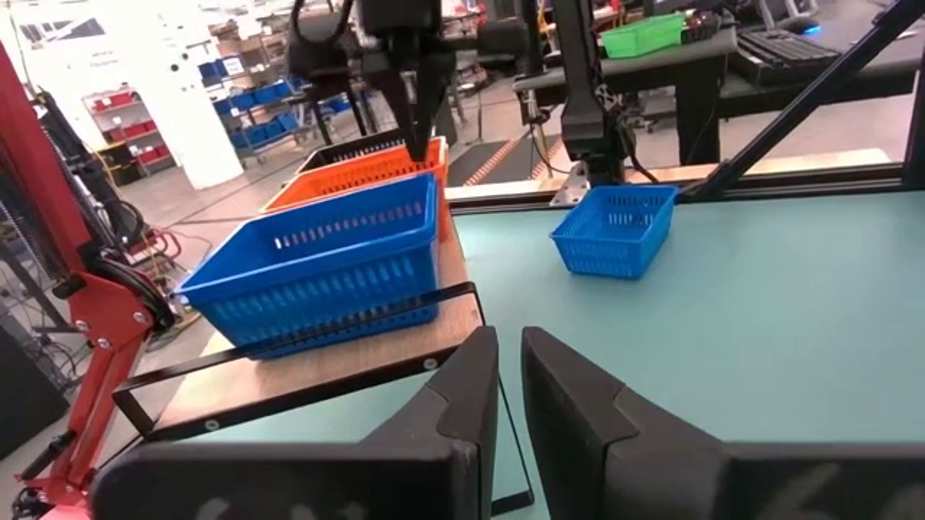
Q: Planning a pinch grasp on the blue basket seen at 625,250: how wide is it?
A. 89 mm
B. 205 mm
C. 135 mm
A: C
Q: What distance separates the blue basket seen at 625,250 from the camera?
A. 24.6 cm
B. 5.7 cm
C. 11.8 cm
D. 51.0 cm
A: D
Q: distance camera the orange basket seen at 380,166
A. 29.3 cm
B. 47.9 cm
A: B
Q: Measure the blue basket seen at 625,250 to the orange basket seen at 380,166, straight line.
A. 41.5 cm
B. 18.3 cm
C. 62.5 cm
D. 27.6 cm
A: D
